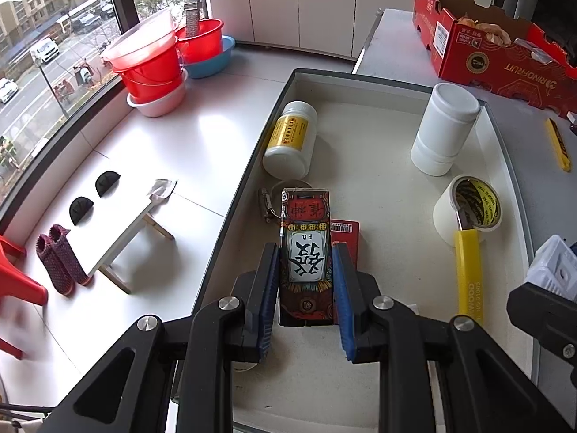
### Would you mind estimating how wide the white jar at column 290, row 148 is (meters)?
0.032 m

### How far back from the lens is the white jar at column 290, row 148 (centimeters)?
18.6 cm

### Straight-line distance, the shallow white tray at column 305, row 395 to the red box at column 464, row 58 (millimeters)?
384 mm

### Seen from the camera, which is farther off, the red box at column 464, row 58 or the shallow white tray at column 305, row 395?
the red box

